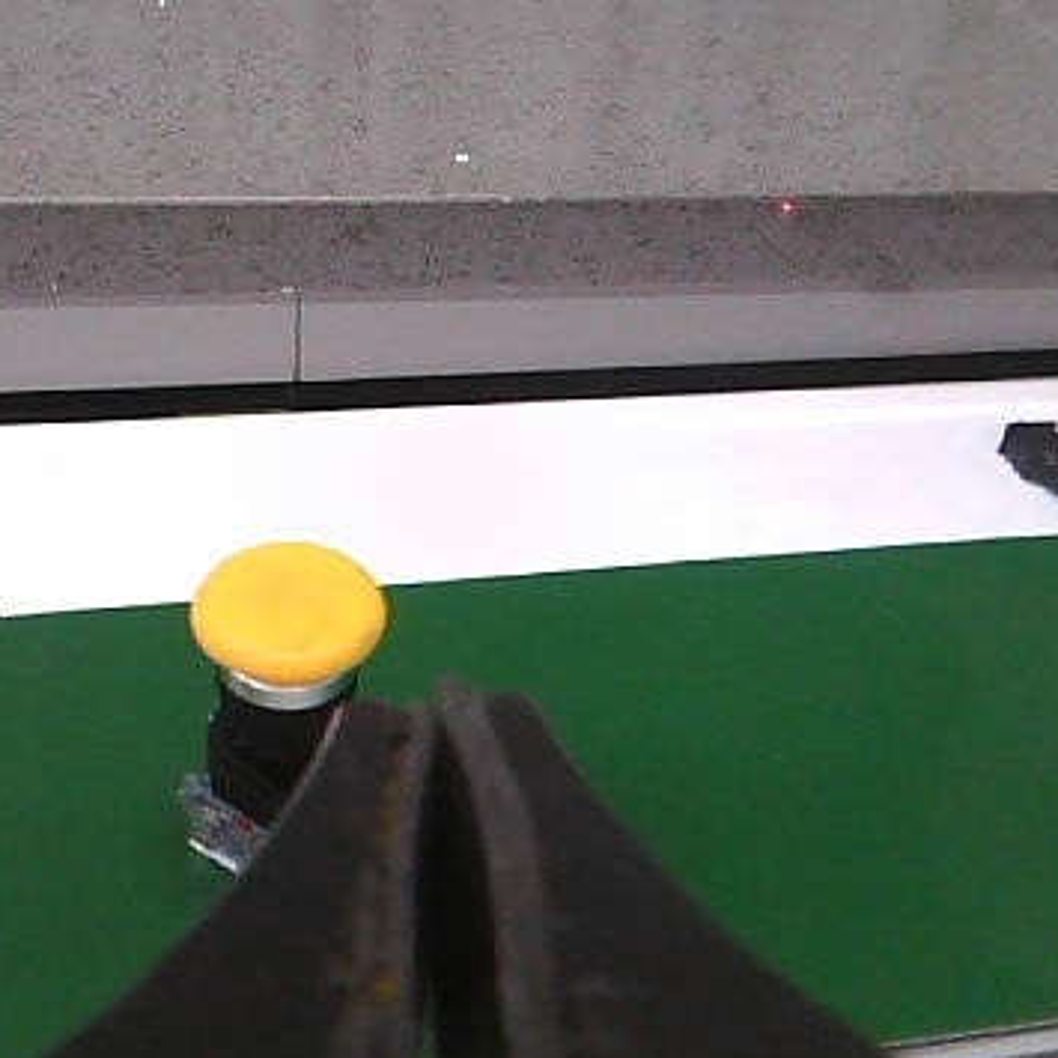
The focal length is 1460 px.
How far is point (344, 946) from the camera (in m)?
0.075
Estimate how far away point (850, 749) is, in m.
0.374
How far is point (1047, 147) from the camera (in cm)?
61.4
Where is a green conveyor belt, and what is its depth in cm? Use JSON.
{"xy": [976, 779], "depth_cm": 36.9}
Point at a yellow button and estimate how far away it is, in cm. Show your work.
Pixel: (287, 615)
Endpoints: (192, 615), (385, 615)
Apparent span = 385 − 192 = 193 px
True span ≈ 3.9 cm
Depth = focal length × true span / apparent span = 1460 × 3.9 / 193 = 29.5 cm
